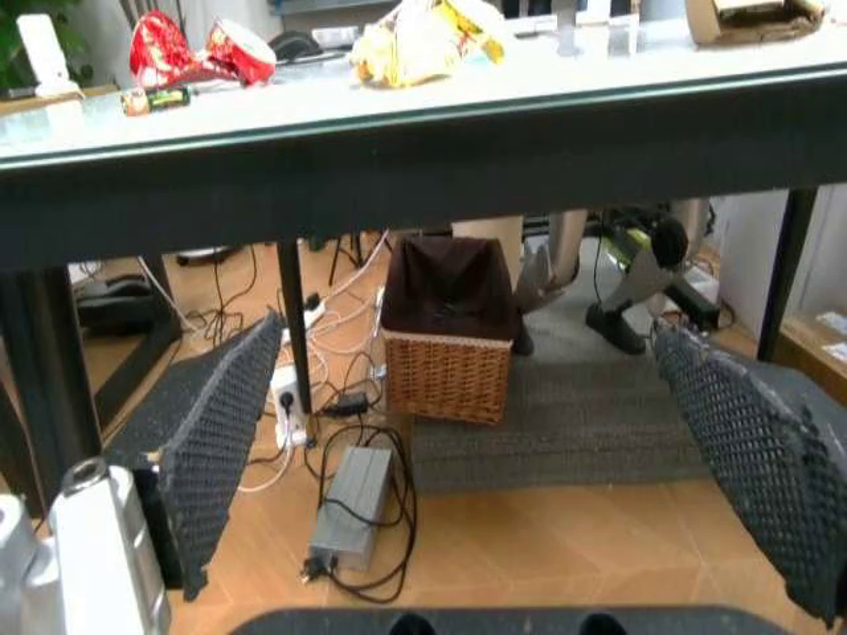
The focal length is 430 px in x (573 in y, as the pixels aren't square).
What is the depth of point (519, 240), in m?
1.414
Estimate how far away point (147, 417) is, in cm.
7.8
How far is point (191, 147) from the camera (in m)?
0.199
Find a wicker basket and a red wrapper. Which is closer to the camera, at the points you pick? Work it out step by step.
Wicker basket: at (450, 344), depth ≈ 99.8 cm
Red wrapper: at (162, 50), depth ≈ 37.9 cm
Comparison: 37.9 < 99.8
Closer to the camera: red wrapper
